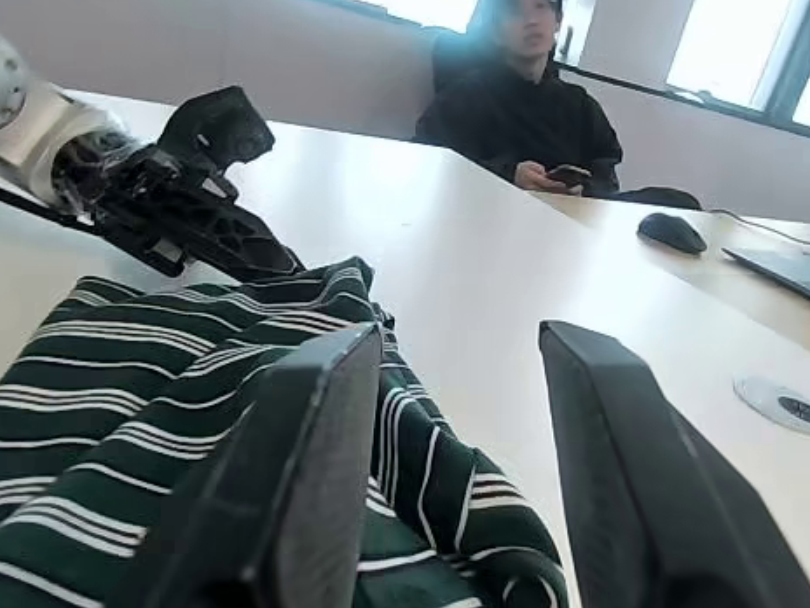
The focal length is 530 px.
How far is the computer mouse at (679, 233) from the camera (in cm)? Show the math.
Real size ~ 9.7 cm
Endpoints: (643, 220), (706, 244)
Apparent size = sqrt((706 - 643)**2 + (244 - 220)**2) = 67 px
Distance = focal length * real size / apparent size = 530 * 9.7 / 67 = 76.7 cm
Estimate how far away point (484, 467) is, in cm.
20.1
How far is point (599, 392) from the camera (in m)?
0.071
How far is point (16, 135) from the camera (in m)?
0.309
